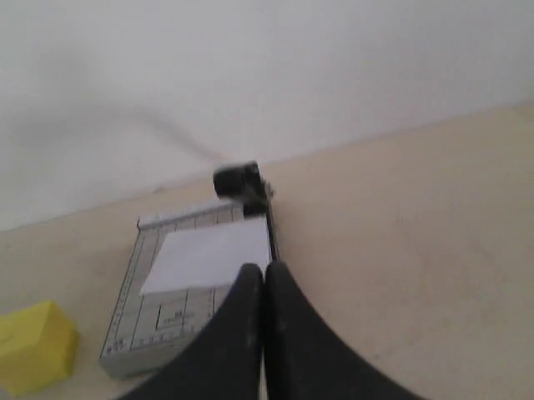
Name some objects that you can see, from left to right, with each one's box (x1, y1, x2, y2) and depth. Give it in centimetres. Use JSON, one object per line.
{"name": "yellow block", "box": [0, 302, 78, 396], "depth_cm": 38.9}
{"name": "gray grid board", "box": [100, 202, 244, 376], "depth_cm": 40.3}
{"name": "white paper sheet", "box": [140, 218, 270, 294], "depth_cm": 46.0}

